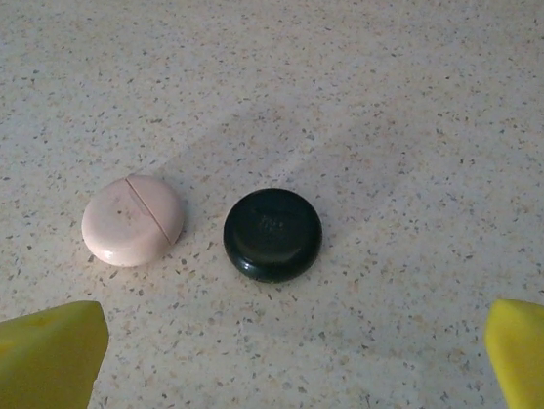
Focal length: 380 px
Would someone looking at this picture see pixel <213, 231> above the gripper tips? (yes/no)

Yes.

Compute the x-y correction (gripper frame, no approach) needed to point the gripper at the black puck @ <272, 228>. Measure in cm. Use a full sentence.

The alignment correction needed for the black puck @ <272, 228> in the end effector's frame is 0.9 centimetres left and 3.0 centimetres down.

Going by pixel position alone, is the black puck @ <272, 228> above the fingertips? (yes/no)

Yes.

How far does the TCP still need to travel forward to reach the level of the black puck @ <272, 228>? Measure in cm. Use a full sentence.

Along where the gripper points, the separation between its tips and the black puck @ <272, 228> is 8.5 centimetres.

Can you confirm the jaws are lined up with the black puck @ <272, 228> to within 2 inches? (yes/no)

Yes.

